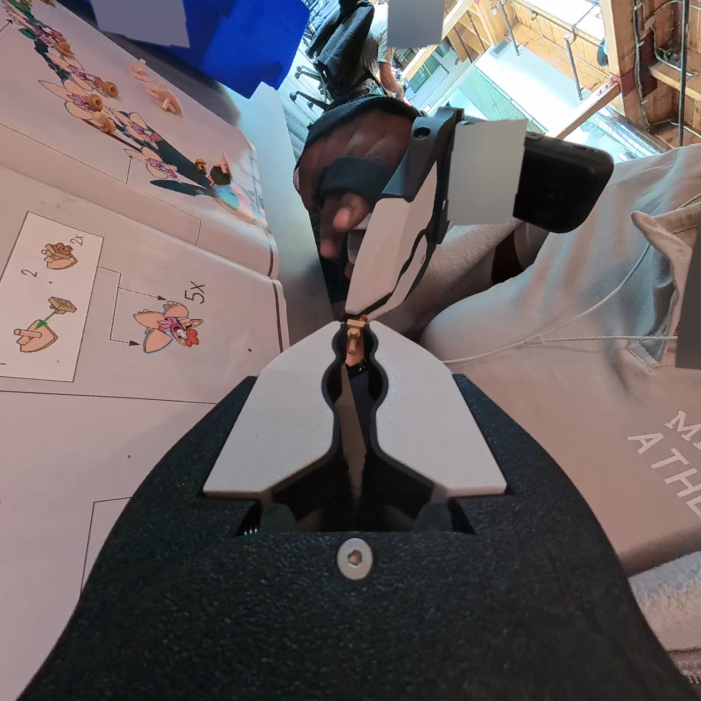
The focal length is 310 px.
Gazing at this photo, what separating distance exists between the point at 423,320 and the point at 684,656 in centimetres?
29.4

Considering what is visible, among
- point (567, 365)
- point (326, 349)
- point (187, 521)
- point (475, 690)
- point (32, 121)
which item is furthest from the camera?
point (567, 365)

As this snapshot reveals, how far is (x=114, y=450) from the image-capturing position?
108mm

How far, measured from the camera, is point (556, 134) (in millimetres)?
4205

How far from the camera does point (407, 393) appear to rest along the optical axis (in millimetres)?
88

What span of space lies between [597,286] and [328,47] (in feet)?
11.601

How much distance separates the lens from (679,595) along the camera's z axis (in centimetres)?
16.1

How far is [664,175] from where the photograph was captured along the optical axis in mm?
238

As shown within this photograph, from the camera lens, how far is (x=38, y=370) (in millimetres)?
105

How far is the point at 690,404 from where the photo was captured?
0.614 ft

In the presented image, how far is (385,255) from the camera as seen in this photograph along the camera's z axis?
13.5 cm

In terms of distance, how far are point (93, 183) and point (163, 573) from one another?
18.8 cm

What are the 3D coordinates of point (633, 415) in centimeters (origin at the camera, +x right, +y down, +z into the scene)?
(18.3, 4.2, 19.5)

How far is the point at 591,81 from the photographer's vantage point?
13.902ft

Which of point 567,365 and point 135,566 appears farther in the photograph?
point 567,365

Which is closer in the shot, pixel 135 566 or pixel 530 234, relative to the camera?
pixel 135 566

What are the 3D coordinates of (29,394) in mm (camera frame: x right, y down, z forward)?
(-103, 14, 101)

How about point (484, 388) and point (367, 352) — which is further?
point (484, 388)

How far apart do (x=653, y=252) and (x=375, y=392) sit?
260 mm

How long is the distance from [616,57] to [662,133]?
1.426 meters

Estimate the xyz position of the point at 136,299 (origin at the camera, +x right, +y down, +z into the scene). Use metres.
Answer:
(-0.097, -0.023, 0.142)

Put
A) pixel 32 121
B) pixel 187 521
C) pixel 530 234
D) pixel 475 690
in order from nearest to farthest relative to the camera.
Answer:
1. pixel 475 690
2. pixel 187 521
3. pixel 32 121
4. pixel 530 234

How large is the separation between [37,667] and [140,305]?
118 mm
